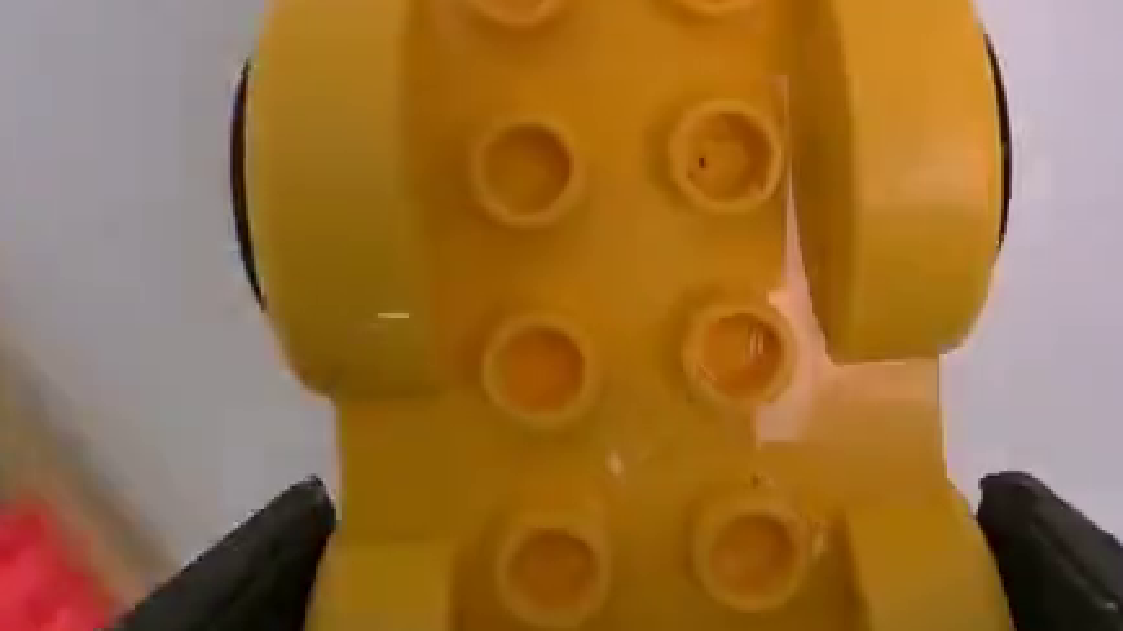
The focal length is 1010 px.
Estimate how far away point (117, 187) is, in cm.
23.0
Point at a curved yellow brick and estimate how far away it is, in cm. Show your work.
Location: (899, 171)
Opposite edges: (796, 153), (1000, 147)
Size in the image = sqrt((1000 - 796)^2 + (153 - 147)^2) = 204 px
Physical size ≈ 1.4 cm
Depth = focal length * physical size / size in the image = 1010 * 1.4 / 204 = 6.9 cm
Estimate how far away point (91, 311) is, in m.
0.234
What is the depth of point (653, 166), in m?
0.076
